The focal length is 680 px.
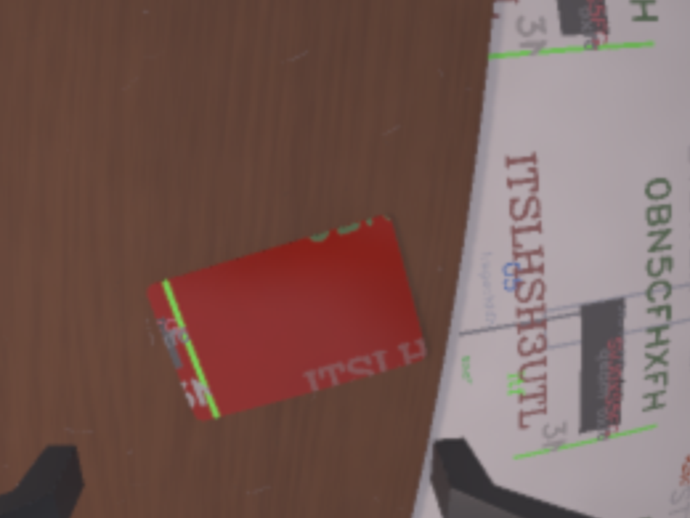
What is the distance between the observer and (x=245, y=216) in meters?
0.220

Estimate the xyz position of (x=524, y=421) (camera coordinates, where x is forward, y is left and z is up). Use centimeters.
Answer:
(25.0, -6.9, -6.2)

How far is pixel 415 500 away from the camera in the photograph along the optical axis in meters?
0.253

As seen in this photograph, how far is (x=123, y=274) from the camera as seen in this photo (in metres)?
0.222

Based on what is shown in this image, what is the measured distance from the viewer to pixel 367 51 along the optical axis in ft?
0.686

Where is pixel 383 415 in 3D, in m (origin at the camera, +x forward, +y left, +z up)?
(0.242, -0.014, -0.057)

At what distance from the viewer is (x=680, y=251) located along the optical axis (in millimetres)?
237

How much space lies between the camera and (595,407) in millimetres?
251

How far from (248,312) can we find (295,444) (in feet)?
0.180

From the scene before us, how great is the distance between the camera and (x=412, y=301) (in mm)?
231

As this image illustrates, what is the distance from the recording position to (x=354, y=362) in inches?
9.25
